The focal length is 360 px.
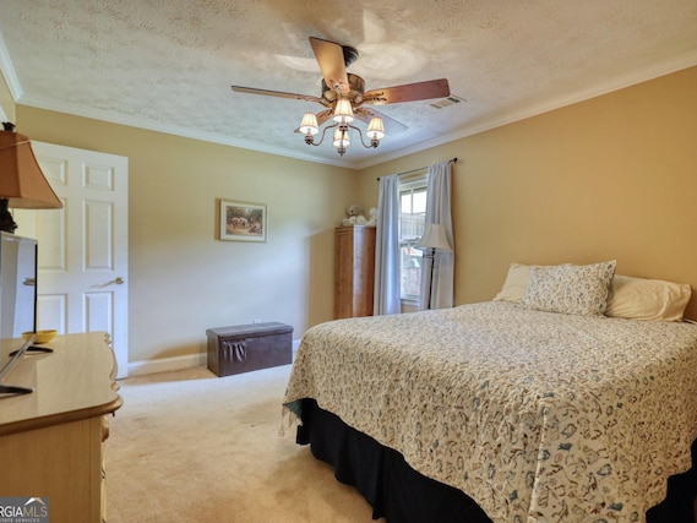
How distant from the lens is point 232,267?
4183mm

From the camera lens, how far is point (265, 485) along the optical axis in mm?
1897

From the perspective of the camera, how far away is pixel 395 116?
10.8 ft

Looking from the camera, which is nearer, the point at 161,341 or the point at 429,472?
the point at 429,472

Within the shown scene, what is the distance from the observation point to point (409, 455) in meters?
1.42

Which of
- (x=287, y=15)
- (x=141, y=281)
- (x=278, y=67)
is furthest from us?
(x=141, y=281)

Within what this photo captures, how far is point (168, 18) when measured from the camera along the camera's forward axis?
203 cm

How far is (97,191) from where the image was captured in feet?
10.9

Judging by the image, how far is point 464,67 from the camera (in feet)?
8.05

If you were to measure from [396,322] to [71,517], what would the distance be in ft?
5.11

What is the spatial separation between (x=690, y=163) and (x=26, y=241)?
3606mm

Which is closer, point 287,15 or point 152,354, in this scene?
point 287,15

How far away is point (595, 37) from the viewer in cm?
206

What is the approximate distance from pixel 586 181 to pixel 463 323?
1.69 metres

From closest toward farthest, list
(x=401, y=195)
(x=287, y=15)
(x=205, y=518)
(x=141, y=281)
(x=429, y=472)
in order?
(x=429, y=472) → (x=205, y=518) → (x=287, y=15) → (x=141, y=281) → (x=401, y=195)

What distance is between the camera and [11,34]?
2.23m

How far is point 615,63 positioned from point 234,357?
3.96 metres

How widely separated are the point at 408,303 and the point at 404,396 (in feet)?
9.46

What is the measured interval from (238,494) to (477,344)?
4.63ft

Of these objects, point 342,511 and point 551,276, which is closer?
point 342,511

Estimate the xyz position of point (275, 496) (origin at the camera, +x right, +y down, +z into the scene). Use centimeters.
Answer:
(-36, 118, 181)

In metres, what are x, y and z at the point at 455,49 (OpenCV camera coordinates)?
(0.68, -1.34, 2.24)

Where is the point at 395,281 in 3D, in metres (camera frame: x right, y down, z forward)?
(0.58, 0.24, 4.36)
